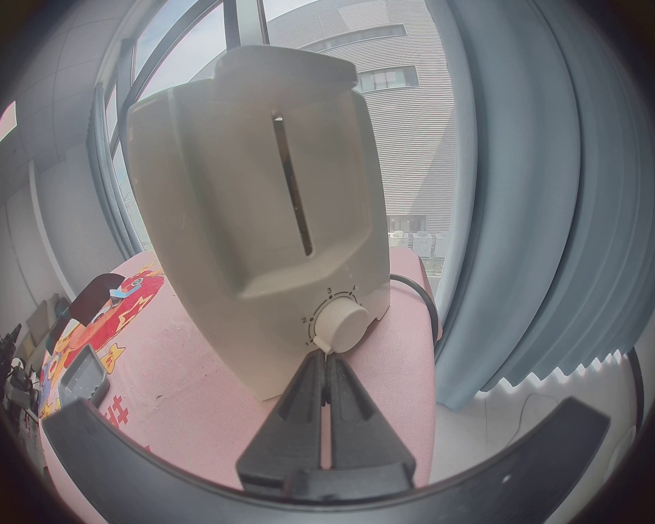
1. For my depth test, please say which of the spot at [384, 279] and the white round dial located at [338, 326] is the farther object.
The spot at [384, 279].
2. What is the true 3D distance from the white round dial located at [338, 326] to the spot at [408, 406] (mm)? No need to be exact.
67 millimeters.
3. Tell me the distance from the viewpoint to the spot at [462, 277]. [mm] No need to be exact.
352 millimeters.
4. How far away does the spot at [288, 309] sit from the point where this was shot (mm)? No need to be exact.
75 millimeters.
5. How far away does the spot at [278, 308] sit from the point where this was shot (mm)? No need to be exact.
72 millimeters.
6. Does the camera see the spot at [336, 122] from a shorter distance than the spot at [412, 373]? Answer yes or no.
Yes.
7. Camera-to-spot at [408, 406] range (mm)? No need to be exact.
79 millimeters.
